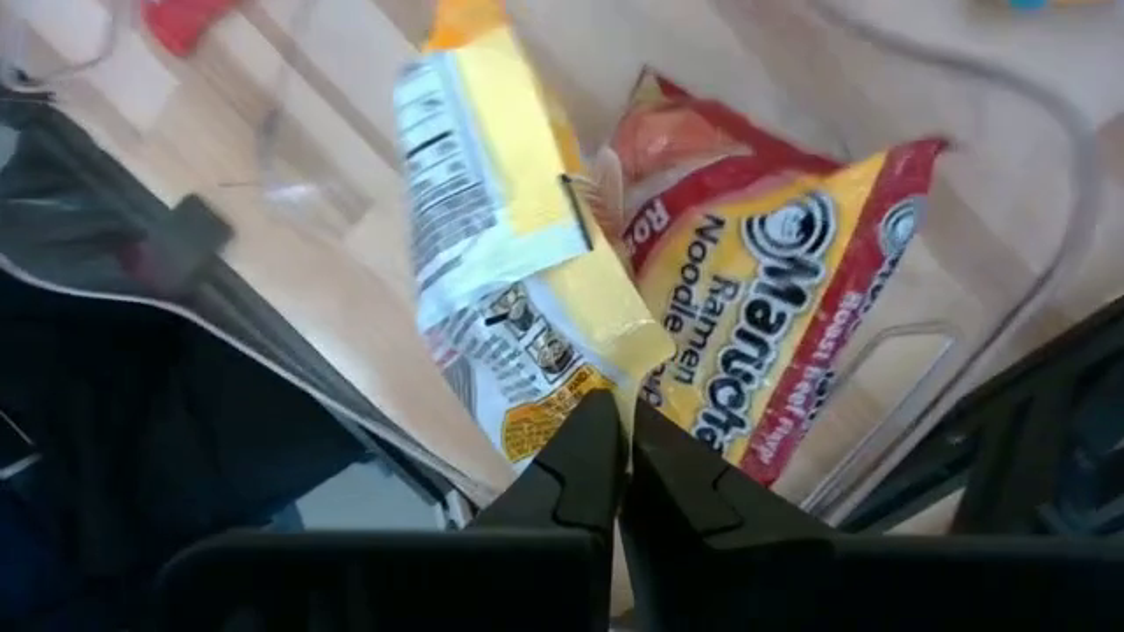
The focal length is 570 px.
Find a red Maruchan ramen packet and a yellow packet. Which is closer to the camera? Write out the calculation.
Red Maruchan ramen packet: pixel (766, 230), depth ≈ 15.3 cm
Yellow packet: pixel (540, 327), depth ≈ 11.3 cm
Compare the depths: 11.3 < 15.3
Closer: yellow packet
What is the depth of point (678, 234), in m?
0.169
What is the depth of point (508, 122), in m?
0.118
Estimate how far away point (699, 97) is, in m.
0.217
